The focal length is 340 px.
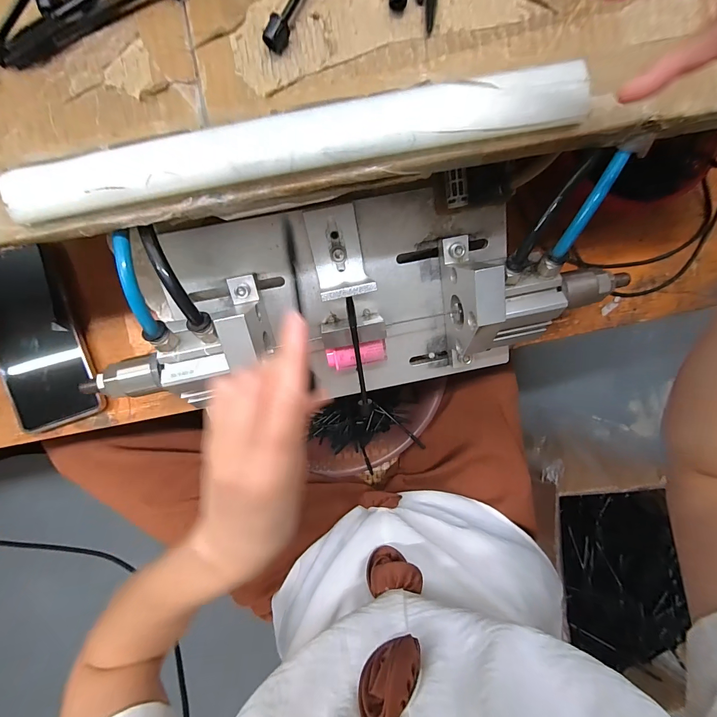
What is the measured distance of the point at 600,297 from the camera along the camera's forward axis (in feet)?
0.836

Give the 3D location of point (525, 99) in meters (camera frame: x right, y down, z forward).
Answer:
(0.082, -0.126, 0.163)

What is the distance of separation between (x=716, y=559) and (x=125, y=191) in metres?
0.408

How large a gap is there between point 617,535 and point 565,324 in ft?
1.876

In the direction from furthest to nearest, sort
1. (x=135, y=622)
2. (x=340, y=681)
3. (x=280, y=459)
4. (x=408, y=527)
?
(x=408, y=527), (x=135, y=622), (x=340, y=681), (x=280, y=459)

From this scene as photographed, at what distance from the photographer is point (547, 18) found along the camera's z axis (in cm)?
17.2

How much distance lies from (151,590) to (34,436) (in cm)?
19.1

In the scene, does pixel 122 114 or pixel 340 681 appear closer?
pixel 122 114

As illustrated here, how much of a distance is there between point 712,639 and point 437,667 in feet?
0.512

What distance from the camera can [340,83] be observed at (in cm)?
17.4

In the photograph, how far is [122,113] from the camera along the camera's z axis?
175mm

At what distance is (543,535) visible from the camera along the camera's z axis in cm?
59.9

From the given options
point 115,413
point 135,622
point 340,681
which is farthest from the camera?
point 115,413

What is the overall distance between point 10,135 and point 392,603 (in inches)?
15.37

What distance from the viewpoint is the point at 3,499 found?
3.898 ft

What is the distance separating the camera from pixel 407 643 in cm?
22.8

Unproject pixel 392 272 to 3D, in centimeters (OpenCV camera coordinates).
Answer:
(2.8, -7.1, 27.4)

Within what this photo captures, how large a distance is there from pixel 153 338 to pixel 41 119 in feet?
0.403

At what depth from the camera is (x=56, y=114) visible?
0.574 ft

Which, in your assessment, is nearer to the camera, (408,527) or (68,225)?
(68,225)

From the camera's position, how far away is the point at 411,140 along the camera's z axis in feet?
0.545

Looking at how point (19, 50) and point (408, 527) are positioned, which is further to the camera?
point (408, 527)

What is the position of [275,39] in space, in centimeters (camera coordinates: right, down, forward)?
(-4.2, -16.0, 16.8)
